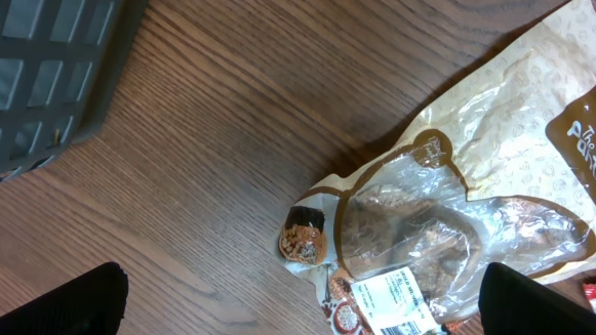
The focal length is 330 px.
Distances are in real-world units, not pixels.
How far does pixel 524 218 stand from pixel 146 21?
0.270 meters

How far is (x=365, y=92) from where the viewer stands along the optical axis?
210 millimetres

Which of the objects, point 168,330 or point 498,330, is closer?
point 498,330

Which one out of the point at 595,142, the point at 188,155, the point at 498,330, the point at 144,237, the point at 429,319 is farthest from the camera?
the point at 144,237

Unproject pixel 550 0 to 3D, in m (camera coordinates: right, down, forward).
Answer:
(0.138, -0.092, 0.180)

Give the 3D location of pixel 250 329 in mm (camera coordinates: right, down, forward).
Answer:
(-38, 130, 268)

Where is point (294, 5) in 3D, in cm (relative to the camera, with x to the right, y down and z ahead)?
(-0.2, -10.2, 20.7)

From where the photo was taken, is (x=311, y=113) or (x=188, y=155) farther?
(x=188, y=155)

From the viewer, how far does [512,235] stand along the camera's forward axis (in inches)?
7.45

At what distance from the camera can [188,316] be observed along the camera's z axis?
10.92 inches

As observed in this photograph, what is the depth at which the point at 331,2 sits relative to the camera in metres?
0.203

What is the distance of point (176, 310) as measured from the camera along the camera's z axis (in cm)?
27.8

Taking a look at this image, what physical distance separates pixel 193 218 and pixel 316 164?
0.106 metres

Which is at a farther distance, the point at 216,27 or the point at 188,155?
the point at 188,155

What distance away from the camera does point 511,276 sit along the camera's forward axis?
80 mm

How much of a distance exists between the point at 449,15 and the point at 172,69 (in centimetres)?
18.2

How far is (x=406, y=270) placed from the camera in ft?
0.671

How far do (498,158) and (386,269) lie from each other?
3.59 inches

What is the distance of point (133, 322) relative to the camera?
0.291 m

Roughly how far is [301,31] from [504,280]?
0.179 m

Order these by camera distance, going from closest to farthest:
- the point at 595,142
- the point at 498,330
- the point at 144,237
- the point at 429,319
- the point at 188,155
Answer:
the point at 498,330 → the point at 595,142 → the point at 429,319 → the point at 188,155 → the point at 144,237

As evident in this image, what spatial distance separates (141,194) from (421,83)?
0.219 m

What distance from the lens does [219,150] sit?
23.9cm
